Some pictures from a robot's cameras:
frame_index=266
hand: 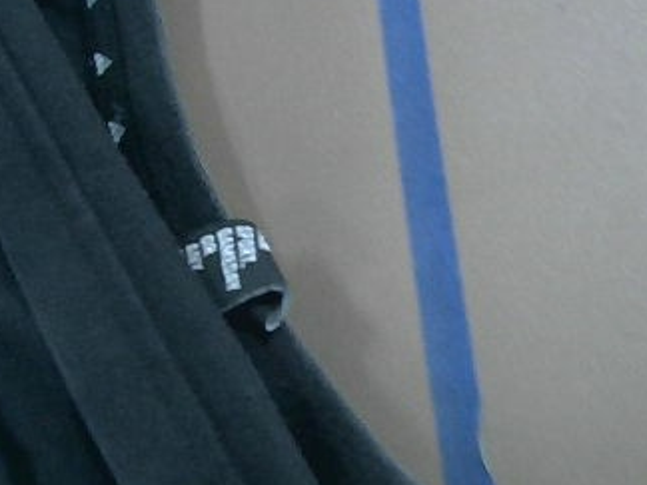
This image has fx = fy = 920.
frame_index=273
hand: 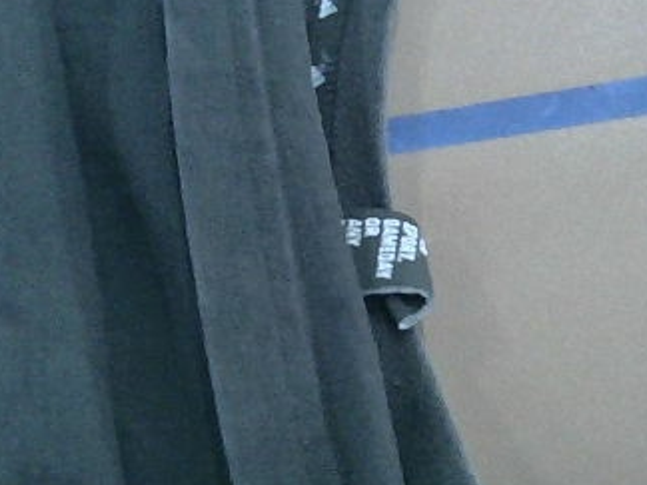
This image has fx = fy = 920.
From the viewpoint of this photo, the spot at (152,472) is 19.4 centimeters away.
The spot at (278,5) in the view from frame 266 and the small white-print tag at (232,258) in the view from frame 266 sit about 8.0 centimeters from each other.
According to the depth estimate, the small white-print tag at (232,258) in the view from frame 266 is 18.7 centimeters from the camera.
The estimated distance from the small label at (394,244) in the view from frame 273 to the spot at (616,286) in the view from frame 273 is 4.9 centimeters.
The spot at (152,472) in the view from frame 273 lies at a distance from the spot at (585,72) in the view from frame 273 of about 13.4 centimeters.
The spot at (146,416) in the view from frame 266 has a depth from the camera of 16.2 centimeters.
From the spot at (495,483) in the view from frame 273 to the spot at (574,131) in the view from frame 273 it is 8.3 centimeters.
